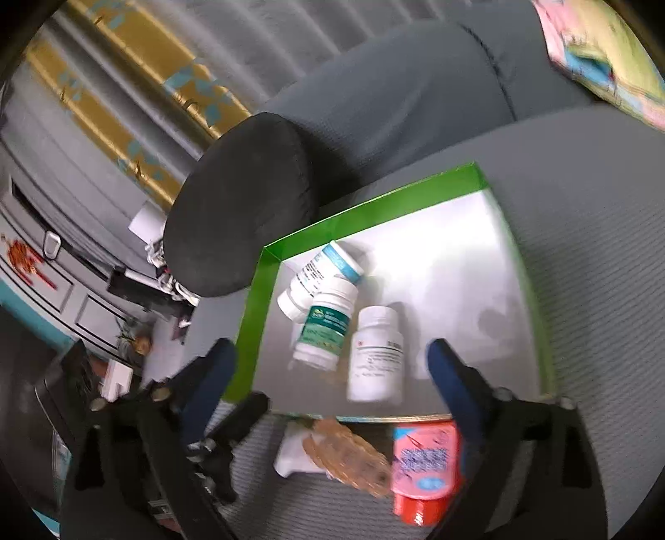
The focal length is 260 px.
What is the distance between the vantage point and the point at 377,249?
293mm

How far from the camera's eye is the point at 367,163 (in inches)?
17.12

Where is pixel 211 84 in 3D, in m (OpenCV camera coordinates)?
(-0.456, -0.696, 0.678)

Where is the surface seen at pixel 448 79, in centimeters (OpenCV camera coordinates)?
(19.3, -32.6, 30.7)

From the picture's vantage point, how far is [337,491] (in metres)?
0.171

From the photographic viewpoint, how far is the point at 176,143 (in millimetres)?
772

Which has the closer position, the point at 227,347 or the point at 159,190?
the point at 227,347

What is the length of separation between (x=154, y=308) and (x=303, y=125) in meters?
1.283

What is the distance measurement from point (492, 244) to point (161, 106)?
1.082 meters

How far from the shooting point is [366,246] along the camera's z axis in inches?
11.69

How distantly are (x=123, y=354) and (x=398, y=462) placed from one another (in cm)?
245.4

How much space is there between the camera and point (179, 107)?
0.684m

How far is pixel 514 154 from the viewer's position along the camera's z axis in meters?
0.260

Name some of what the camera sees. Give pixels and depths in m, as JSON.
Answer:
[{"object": "green-rimmed box", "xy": [266, 308], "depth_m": 0.306}]

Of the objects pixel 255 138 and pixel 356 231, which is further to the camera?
pixel 255 138

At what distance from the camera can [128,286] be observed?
1006 mm

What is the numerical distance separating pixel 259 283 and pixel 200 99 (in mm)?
847

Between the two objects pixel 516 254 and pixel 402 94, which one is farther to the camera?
pixel 402 94
